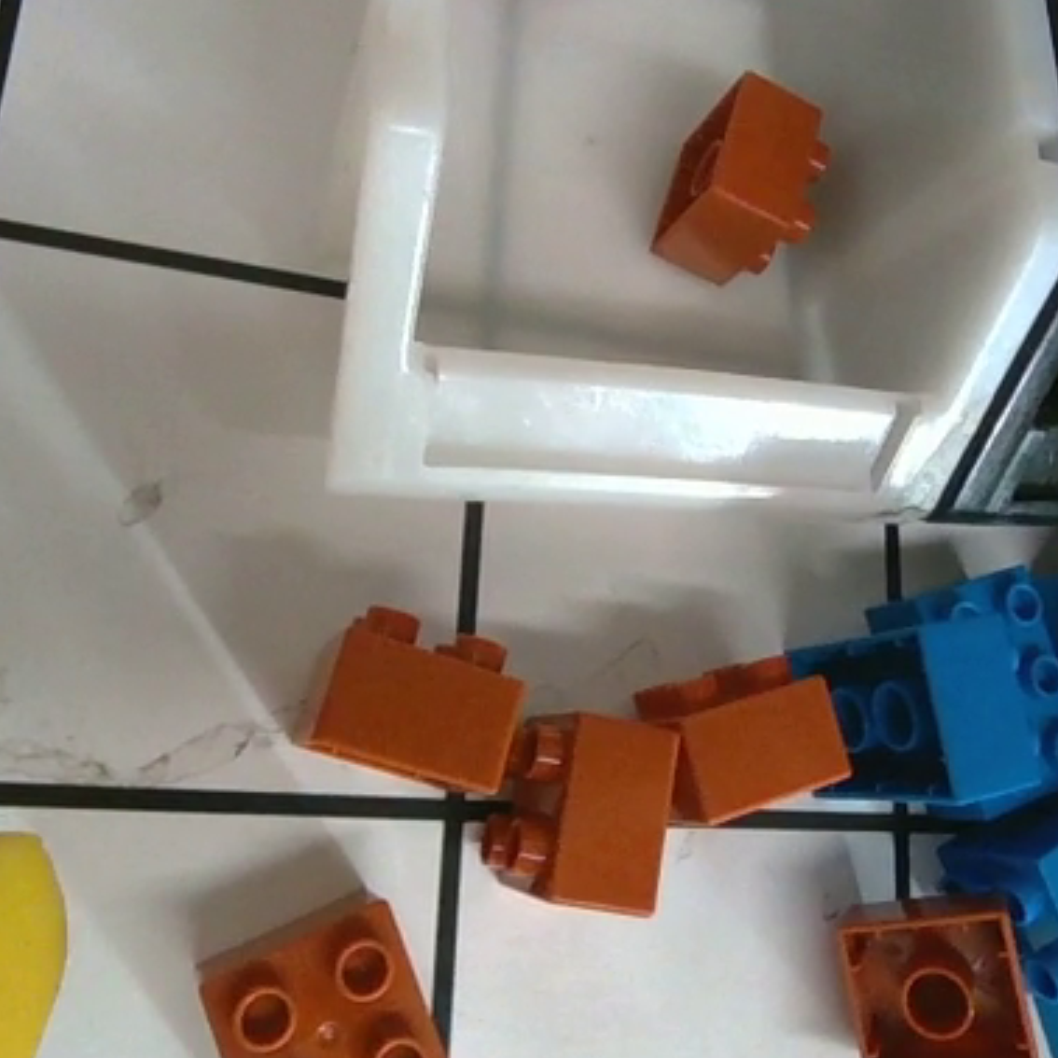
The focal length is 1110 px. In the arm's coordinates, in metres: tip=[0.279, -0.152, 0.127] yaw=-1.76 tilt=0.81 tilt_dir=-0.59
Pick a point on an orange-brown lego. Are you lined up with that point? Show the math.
Orange-brown lego: at (320, 1017)
Where the gripper would land if it went straight down: (348, 837)
Error right in the picture: about -0.007 m
Error up in the picture: about -0.027 m
Picture right, in the arm's axes = (cos(yaw), sin(yaw)) = (cos(-1.76), sin(-1.76)) = (-0.188, -0.982)
Picture up, in the arm's axes = (-sin(yaw), cos(yaw)) = (0.982, -0.188)
Move = error right * picture right + error up * picture up = -0.007 * (-0.188, -0.982) + (-0.027) * (0.982, -0.188) = (-0.025, 0.012) m
New position = tip + move = (0.279, -0.152) + (-0.025, 0.012) = (0.254, -0.140) m
Length of the move = sqrt((-0.025)^2 + 0.012^2) = 0.028 m
Lined up (within 0.02 m)? 0.028 >= 0.02, so no
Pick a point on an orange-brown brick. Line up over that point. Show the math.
Orange-brown brick: at (401, 709)
Where the gripper would land if it went straight down: (348, 837)
Error right in the picture: about 0.001 m
Error up in the picture: about 0.021 m
Picture right, in the arm's axes = (cos(yaw), sin(yaw)) = (cos(-1.76), sin(-1.76)) = (-0.188, -0.982)
Picture up, in the arm's axes = (-sin(yaw), cos(yaw)) = (0.982, -0.188)
Move = error right * picture right + error up * picture up = 0.001 * (-0.188, -0.982) + 0.021 * (0.982, -0.188) = (0.020, -0.005) m
New position = tip + move = (0.279, -0.152) + (0.020, -0.005) = (0.299, -0.157) m
Length of the move = sqrt(0.020^2 + (-0.005)^2) = 0.021 m
Lined up already (within 0.02 m)? 0.021 >= 0.02, so no
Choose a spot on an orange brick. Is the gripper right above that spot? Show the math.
Orange brick: at (580, 841)
Where the gripper would land if it went straight down: (348, 837)
Error right in the picture: about 0.033 m
Error up in the picture: about 0.000 m
Picture right, in the arm's axes = (cos(yaw), sin(yaw)) = (cos(-1.76), sin(-1.76)) = (-0.188, -0.982)
Picture up, in the arm's axes = (-sin(yaw), cos(yaw)) = (0.982, -0.188)
Move = error right * picture right + error up * picture up = 0.033 * (-0.188, -0.982) + 0.000 * (0.982, -0.188) = (-0.006, -0.032) m
New position = tip + move = (0.279, -0.152) + (-0.006, -0.032) = (0.273, -0.184) m
Length of the move = sqrt((-0.006)^2 + (-0.032)^2) = 0.033 m
Lined up (within 0.02 m)? 0.033 >= 0.02, so no
